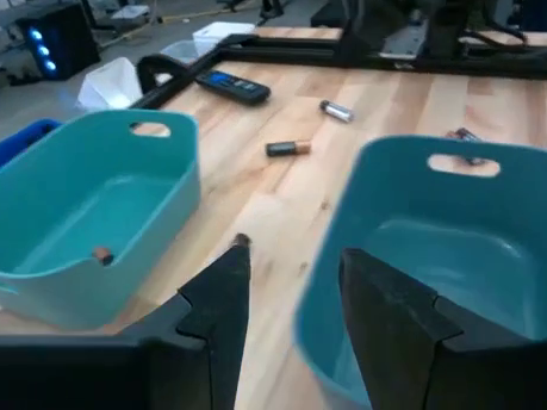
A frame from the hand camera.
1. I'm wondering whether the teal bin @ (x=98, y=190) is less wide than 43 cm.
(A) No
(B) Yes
B
